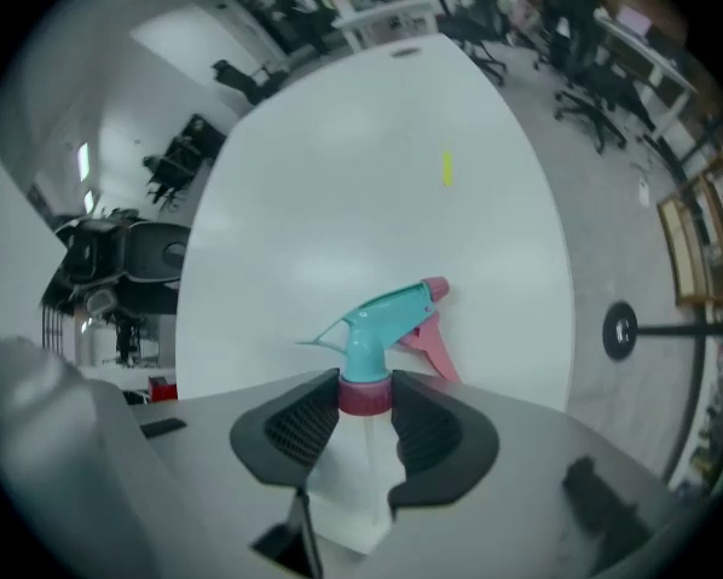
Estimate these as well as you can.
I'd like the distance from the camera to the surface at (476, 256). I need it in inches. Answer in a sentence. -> The z-distance from the camera to the surface at (476, 256) is 4.8in.
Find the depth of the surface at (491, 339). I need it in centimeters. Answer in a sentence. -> The surface at (491, 339) is at a depth of 11.1cm.
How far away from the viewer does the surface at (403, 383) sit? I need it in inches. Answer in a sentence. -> The surface at (403, 383) appears at a camera distance of 3.5in.
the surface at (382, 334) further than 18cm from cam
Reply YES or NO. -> NO
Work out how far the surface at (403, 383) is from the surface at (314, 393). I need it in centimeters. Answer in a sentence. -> The distance separating the surface at (403, 383) and the surface at (314, 393) is roughly 4.5cm.
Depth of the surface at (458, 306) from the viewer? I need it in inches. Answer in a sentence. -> The range from the camera to the surface at (458, 306) is 4.9in.
